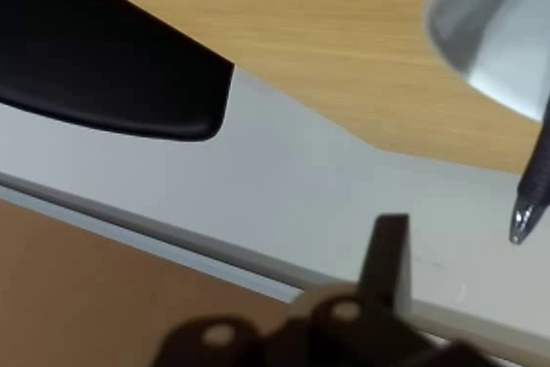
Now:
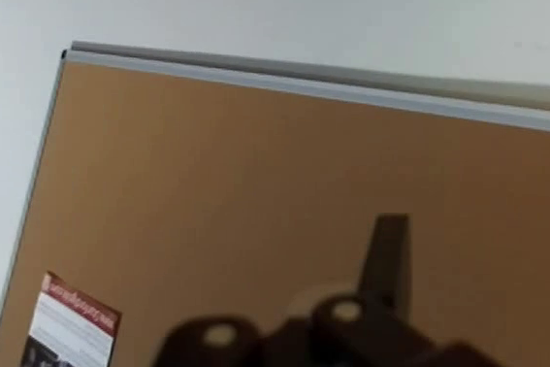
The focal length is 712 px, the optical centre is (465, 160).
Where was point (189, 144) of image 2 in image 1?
[68, 299]
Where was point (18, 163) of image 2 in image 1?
out of view
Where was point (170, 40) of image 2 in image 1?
[67, 181]
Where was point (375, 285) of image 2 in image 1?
on the gripper
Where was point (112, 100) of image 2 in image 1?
out of view
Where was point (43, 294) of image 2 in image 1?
out of view
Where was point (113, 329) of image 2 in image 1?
out of view
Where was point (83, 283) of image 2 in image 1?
out of view
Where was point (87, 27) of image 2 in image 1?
out of view
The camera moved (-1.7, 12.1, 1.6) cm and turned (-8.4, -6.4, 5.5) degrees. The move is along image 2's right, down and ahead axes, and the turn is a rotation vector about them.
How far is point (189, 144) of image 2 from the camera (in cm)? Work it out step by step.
Same point in image 1: (68, 299)
Lens distortion: small
Corrected for the turn = (68, 299) rotated by (8.4, 6.4, -5.5) degrees = (182, 219)
Parallax in y = 219 − 144 = 75 px
Pixels from centre = 219 − 160 = 59 px
Depth = (focal length × move down − pixels from centre × move ahead) / parallax = (712 × 12.1 − 59 × 1.6) / 75 = (8615.2 − 94.4) / 75 = 8520.8 / 75 = 113.6 cm
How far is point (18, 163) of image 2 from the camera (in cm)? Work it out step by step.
Same point in image 1: out of view, so can't triangulate
Depth ≈ 147.6 cm
